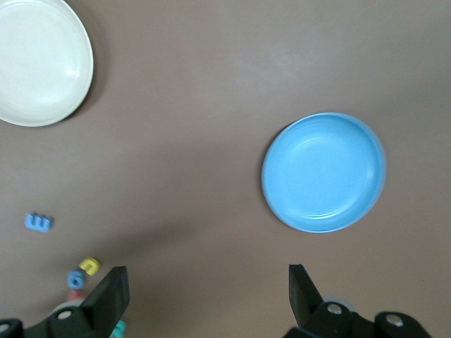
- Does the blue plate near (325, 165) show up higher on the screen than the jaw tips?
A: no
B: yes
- B: yes
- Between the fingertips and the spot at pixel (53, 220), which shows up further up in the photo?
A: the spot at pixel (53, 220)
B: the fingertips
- A: the spot at pixel (53, 220)
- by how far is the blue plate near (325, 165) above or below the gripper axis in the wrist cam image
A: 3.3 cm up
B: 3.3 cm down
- A: 3.3 cm up
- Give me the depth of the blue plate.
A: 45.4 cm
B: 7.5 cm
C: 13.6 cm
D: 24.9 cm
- A: 45.4 cm
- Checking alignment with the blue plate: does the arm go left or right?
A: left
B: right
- B: right
